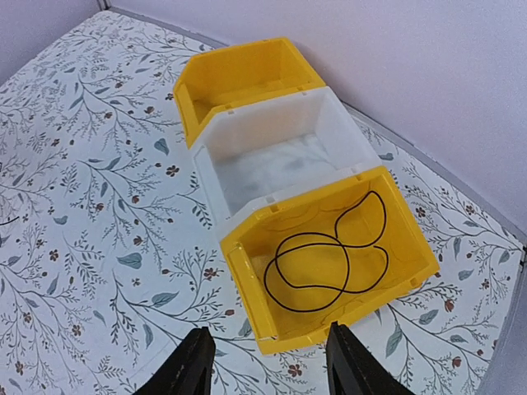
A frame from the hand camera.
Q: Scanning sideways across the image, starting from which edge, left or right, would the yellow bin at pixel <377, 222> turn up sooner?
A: Right
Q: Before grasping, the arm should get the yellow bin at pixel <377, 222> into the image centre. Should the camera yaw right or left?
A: Right
